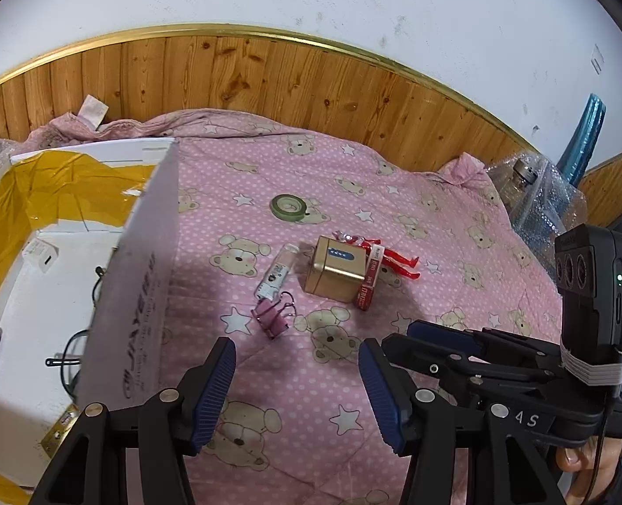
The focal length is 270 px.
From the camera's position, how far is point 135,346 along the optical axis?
0.130 meters

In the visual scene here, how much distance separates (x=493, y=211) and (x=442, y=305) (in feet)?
1.315

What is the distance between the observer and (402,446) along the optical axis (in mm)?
59

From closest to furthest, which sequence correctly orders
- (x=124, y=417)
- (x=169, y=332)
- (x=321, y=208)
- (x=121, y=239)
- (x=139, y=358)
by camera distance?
(x=124, y=417) → (x=121, y=239) → (x=139, y=358) → (x=169, y=332) → (x=321, y=208)

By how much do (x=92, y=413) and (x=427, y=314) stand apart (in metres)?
0.331

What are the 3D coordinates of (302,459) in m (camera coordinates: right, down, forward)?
(-0.004, 0.158, 0.163)

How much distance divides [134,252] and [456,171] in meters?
0.660

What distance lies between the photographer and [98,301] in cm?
8.9

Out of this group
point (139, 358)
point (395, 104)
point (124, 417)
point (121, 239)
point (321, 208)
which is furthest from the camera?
point (395, 104)

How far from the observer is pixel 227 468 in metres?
0.144

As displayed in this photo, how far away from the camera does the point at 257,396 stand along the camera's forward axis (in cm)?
19.2

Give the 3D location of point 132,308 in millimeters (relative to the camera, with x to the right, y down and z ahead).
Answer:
(-104, 31, 130)

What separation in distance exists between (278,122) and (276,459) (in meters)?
0.517

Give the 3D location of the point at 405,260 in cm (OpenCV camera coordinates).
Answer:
(13.1, 1.0, 35.7)

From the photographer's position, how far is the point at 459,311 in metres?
0.323

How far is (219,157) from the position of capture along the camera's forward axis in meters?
0.417

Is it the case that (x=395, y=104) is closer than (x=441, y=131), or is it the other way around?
(x=395, y=104)

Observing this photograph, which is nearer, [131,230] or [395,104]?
[131,230]

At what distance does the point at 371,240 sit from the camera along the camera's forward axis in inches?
14.35

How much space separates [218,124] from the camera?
0.423 meters

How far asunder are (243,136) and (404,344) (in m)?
0.447

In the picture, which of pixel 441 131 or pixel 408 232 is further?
pixel 441 131

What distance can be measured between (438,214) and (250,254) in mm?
378
